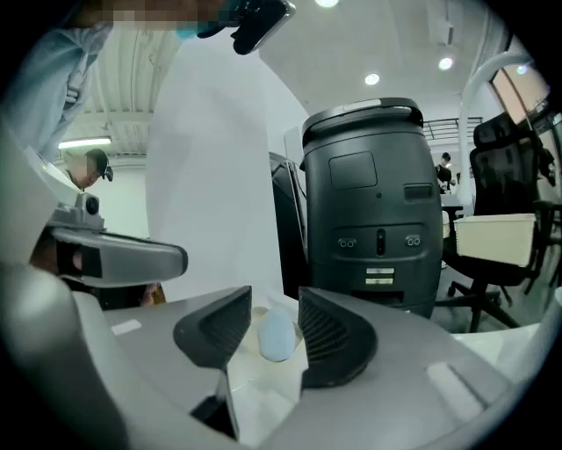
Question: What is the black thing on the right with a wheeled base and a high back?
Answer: An office chair

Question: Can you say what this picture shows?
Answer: It shows a gripper's view of a small pale blue object between its fingers, in a bright indoor room with a large dark case and an office chair.

Question: Find the distance between the point at [225, 105] and the camera. Measure in mm.
Answer: About 203 millimeters.

Question: what depth is the point located at [370, 175] at
Measure in mm.
Answer: I'd say 368 millimeters.

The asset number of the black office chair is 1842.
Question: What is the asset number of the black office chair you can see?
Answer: The black office chair's asset number is 1842.

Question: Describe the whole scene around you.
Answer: A fisheye view shows dark, ridged gripper fingers around a small pale blue rounded object. Behind them stand a tall white panel and a big dark grey plastic case, with a black office chair to the right. The room is bright, with a white ceiling and lights, and part of a person shows at the upper left.

